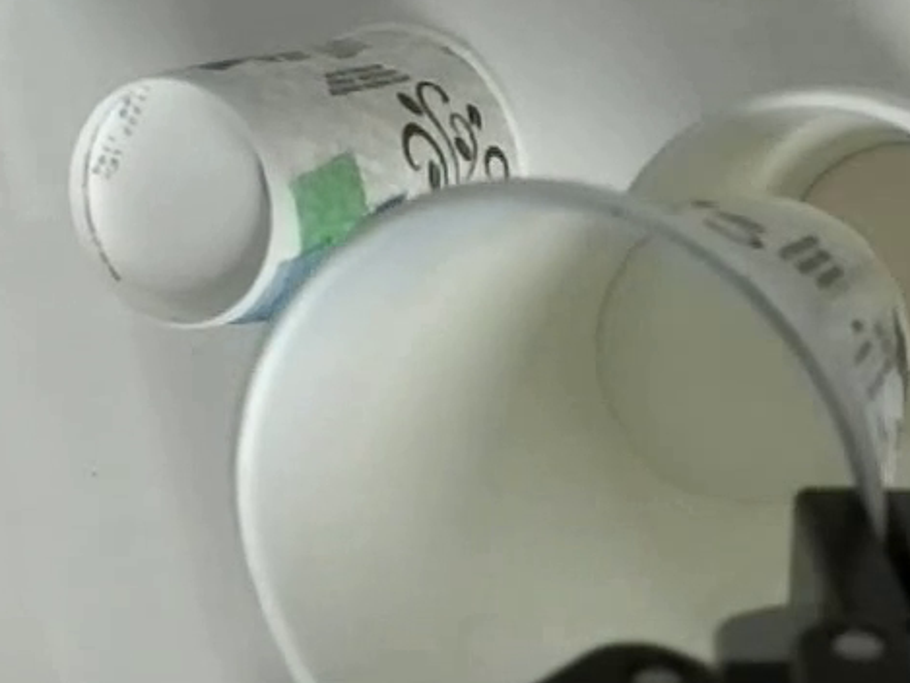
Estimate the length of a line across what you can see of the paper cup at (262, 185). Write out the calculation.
Physical span ≈ 12.7 cm
Edges: (79, 227), (512, 128)
Span in pixels = sqrt((512 - 79)^2 + (227 - 128)^2) = 444 px
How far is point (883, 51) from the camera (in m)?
0.384
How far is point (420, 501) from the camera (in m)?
0.228
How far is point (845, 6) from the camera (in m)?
0.385
